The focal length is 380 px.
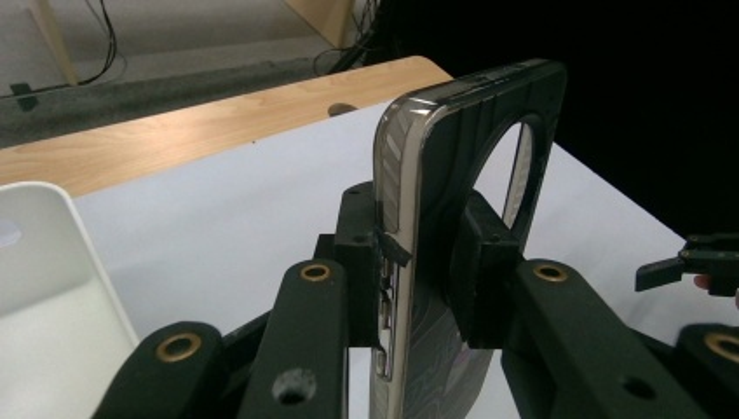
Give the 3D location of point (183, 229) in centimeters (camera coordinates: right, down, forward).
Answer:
(-15.6, 1.8, 32.0)

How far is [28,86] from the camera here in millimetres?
1266

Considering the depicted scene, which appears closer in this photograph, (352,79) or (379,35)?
(352,79)

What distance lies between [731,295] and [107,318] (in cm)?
49.6

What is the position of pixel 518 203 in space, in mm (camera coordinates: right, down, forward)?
(52, -2, 129)

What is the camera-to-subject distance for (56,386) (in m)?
0.228

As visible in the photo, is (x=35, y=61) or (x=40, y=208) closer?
(x=40, y=208)

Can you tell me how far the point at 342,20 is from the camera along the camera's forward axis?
1858mm

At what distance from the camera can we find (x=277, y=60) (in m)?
1.725

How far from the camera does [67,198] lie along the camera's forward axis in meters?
0.206

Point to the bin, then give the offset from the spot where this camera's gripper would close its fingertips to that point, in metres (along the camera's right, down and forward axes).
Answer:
(53,288), offset (-0.224, 0.048, 0.142)

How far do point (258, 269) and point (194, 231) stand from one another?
2.58 inches

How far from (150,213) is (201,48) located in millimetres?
1593

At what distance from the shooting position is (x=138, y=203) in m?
0.324

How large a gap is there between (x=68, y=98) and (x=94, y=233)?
4.341 feet

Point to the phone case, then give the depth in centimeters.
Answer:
(466, 164), 8.4 centimeters

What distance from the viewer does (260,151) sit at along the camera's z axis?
0.401 metres

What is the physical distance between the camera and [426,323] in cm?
9.4
